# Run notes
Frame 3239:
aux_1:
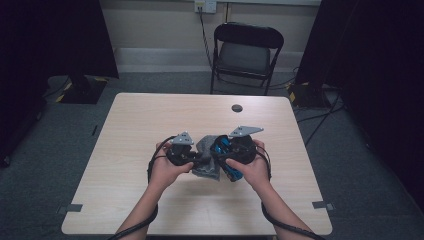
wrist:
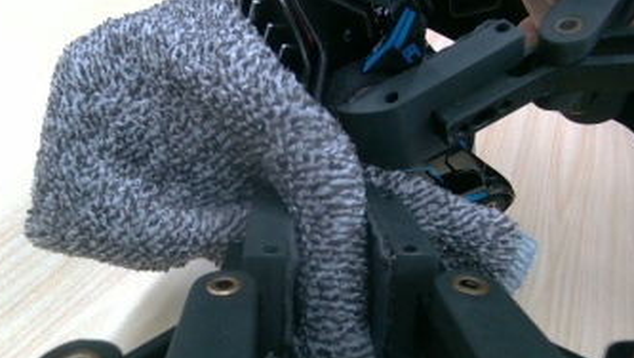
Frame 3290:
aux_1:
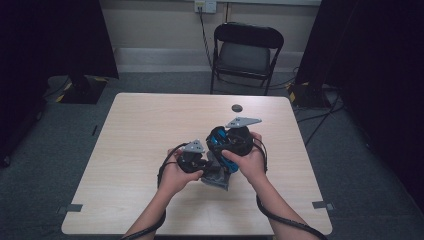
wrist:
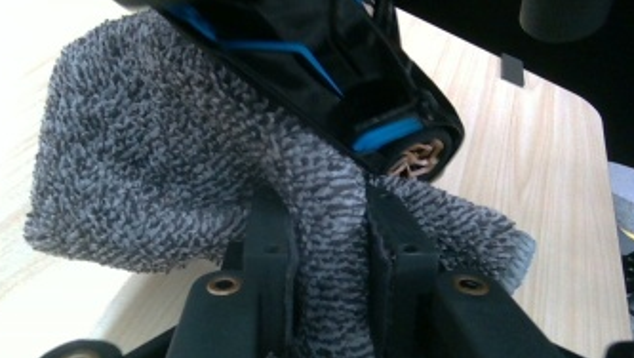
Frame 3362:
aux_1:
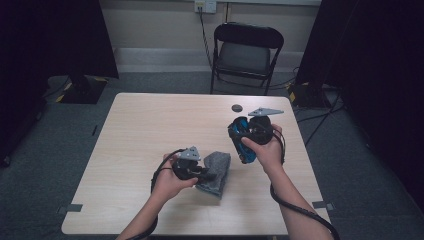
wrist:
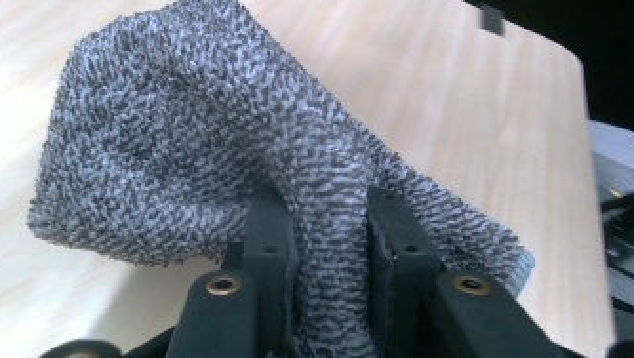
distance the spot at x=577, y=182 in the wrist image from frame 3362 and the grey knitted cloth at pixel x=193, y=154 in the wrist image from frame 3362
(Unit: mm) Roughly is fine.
Approx. 274 millimeters
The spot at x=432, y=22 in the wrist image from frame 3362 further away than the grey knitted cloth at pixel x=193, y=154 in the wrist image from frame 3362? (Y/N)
Y
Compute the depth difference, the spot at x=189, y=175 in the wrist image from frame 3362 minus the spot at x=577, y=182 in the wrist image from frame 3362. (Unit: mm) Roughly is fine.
Approx. -188 millimeters
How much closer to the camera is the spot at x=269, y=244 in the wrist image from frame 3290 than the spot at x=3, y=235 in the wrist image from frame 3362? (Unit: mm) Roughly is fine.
77 millimeters
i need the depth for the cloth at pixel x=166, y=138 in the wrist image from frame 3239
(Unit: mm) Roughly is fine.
Approx. 90 millimeters
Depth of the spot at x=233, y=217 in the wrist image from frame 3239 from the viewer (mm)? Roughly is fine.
Approx. 97 millimeters
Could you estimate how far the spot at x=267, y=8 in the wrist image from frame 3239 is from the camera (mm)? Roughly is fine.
Approx. 113 millimeters
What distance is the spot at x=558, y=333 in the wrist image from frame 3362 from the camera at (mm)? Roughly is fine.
Approx. 203 millimeters
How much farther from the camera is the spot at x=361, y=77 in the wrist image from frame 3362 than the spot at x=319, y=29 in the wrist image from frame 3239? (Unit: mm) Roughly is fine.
170 millimeters
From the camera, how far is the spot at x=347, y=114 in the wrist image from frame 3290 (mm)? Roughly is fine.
Approx. 91 millimeters
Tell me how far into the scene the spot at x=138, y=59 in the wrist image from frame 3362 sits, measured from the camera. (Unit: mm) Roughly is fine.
Approx. 88 millimeters
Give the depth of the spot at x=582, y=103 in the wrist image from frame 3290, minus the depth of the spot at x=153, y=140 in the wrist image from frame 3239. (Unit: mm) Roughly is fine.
311 millimeters
